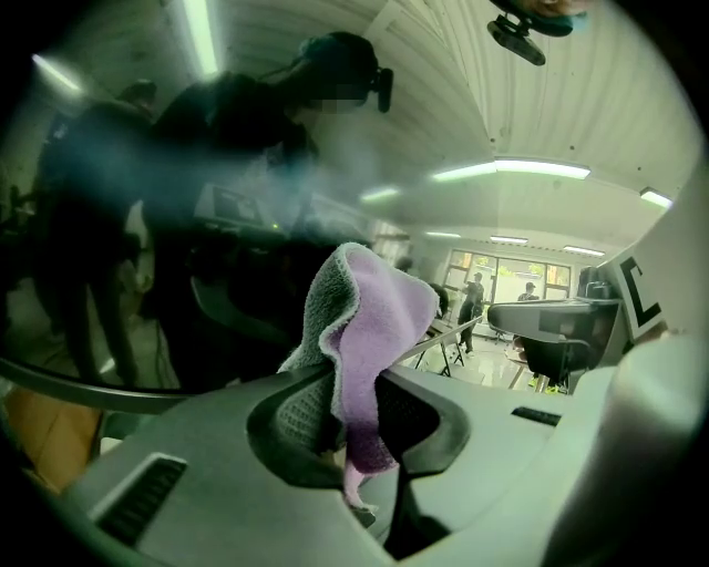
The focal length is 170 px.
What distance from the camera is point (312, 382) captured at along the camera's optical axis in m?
0.071

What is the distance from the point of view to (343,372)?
88 mm

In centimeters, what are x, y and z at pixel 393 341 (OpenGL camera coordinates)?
(2.5, -3.8, -9.9)

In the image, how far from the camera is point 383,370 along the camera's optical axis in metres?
0.091

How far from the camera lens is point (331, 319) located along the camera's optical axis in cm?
10.0

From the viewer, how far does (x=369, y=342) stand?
96 millimetres

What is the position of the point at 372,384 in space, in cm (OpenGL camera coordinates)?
(1.1, -6.0, -8.8)

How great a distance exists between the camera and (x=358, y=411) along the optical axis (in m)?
0.086

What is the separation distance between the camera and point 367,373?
8.9 cm

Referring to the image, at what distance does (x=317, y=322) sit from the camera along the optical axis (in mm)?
103

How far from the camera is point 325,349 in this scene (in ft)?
0.284
